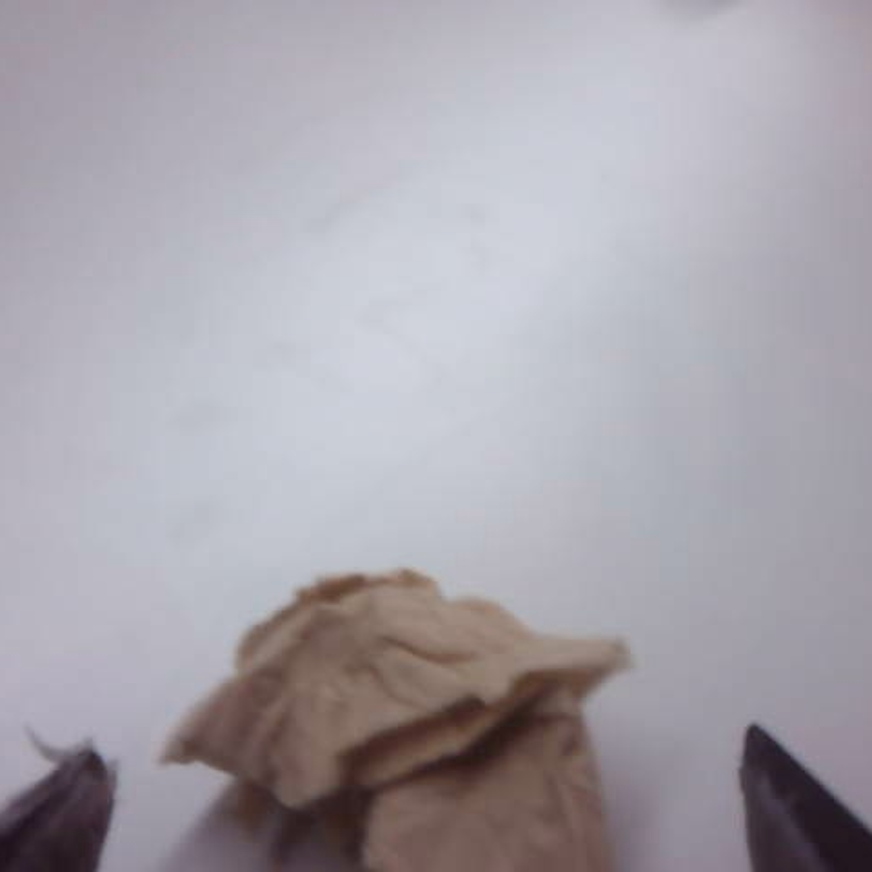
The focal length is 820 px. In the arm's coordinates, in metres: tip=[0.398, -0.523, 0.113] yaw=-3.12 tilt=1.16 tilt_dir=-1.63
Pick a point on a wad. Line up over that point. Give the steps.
Wad: pixel (413, 700)
Spot straight below the gripper: (398, 821)
Gap right in the picture ≈ 0.000 m
Gap up in the picture ≈ 0.016 m
Picture right, in the arm's axes = (cos(yaw), sin(yaw)) = (cos(-3.12), sin(-3.12)) = (-1.000, -0.022)
Picture up, in the arm's axes = (-sin(yaw), cos(yaw)) = (0.022, -1.000)
Move = gap right · picture right + gap up · picture up = 0.000 · (-1.000, -0.022) + 0.016 · (0.022, -1.000) = (0.000, -0.016) m
Target = tip + move = (0.398, -0.523) + (0.000, -0.016) = (0.398, -0.539) m
Distance to move = √(0.000² + (-0.016)²) = 0.016 m
Lined up before the move (within 0.02 m)? 0.016 < 0.02, so yes
